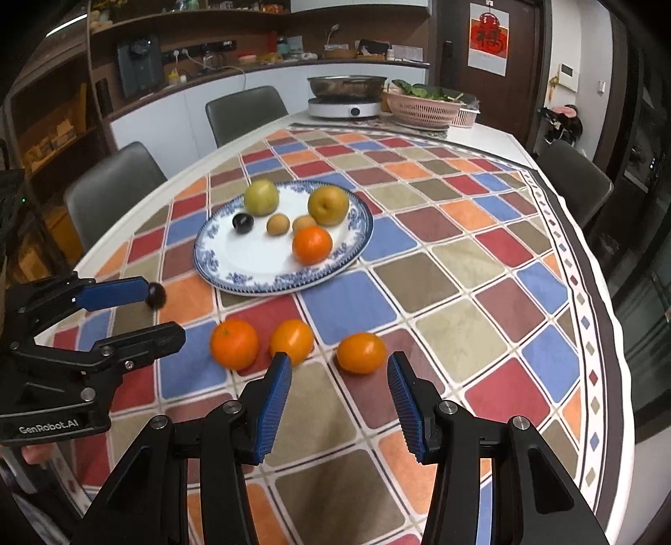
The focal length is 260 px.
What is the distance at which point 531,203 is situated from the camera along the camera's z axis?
0.37 meters

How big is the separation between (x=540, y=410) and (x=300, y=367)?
0.21 metres

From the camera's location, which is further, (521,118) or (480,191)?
(521,118)

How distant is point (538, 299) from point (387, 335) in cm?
18.8

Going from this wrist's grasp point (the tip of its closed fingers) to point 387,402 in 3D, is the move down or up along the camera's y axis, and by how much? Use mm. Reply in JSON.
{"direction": "down", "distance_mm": 46}

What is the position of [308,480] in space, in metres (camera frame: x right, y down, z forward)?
(-0.021, 0.128, 0.138)

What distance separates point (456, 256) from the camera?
272mm

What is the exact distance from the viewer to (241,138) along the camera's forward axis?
0.62m

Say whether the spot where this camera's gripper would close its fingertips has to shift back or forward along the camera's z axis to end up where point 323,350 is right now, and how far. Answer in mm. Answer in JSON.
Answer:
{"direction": "forward", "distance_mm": 74}

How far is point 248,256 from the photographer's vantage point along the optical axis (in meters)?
0.28

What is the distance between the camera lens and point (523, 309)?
0.22 metres

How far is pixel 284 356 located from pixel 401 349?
0.385ft

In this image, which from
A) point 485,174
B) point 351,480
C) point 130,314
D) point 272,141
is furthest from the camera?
point 272,141

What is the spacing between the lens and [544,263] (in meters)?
0.27

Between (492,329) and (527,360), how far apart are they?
0.155ft

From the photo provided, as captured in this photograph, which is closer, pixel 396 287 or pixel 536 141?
pixel 396 287

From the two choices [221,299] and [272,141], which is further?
[272,141]

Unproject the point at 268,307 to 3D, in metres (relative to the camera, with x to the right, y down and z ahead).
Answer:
(-0.066, 0.017, 0.233)

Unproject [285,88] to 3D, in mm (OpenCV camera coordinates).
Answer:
(-364, -1347, 1327)

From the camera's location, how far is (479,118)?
1622 millimetres

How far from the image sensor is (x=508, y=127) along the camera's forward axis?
154.5 centimetres

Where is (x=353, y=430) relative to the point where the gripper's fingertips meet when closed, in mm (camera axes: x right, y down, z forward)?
(9, 62, 32)

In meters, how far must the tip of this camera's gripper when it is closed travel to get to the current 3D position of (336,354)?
0.07

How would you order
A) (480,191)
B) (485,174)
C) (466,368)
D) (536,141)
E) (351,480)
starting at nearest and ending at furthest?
(351,480) → (466,368) → (480,191) → (485,174) → (536,141)

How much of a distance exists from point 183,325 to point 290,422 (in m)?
0.14

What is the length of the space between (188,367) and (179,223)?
0.26 m

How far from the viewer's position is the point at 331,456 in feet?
0.49
